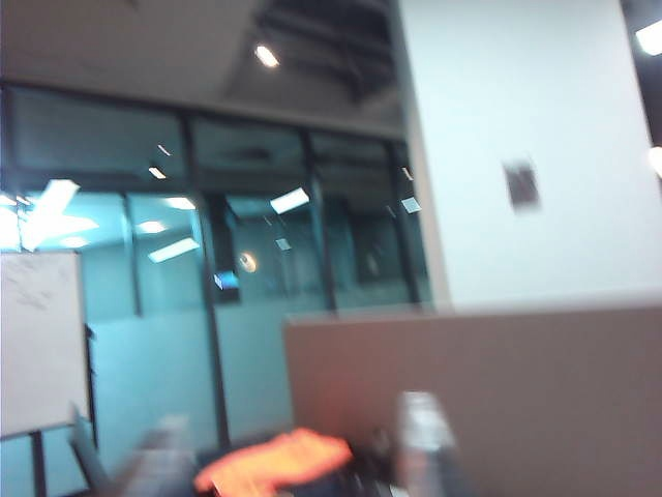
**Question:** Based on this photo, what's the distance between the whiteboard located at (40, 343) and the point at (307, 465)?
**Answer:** distance from the whiteboard located at (40, 343) to the point at (307, 465) is roughly 6.4ft

